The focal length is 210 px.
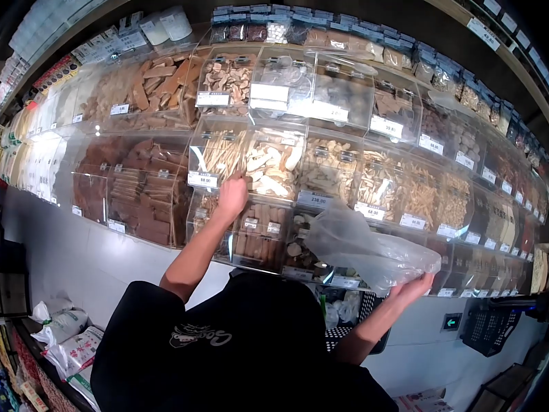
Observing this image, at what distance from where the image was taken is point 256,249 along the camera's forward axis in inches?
27.22

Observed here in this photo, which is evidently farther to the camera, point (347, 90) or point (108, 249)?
point (108, 249)

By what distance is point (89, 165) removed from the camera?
637 millimetres

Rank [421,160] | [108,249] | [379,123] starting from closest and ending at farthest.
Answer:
[379,123], [421,160], [108,249]

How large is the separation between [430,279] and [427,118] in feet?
1.667

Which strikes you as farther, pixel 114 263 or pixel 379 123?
pixel 114 263

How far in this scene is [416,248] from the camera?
0.341m

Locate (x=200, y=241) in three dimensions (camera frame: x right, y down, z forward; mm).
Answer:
(-161, 78, 440)

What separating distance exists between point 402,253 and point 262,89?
52.1cm

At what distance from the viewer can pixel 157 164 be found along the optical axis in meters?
0.670

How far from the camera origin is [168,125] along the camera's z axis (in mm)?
617

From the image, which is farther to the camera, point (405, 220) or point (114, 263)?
point (114, 263)

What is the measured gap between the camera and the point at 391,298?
0.378 meters

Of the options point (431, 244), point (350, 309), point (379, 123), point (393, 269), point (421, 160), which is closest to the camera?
point (393, 269)

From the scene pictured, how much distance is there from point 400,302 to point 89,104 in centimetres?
133.1

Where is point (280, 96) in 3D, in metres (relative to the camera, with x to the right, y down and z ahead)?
(0.019, -0.292, 0.511)

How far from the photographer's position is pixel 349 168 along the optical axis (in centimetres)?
60.9

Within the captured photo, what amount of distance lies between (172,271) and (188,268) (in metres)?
0.035

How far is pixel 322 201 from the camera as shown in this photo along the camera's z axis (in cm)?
58.9

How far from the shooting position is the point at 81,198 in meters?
0.646

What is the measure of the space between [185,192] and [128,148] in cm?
32.6

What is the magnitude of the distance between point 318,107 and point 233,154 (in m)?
0.300

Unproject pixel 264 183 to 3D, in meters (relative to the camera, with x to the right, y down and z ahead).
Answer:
(-0.029, -0.066, 0.622)
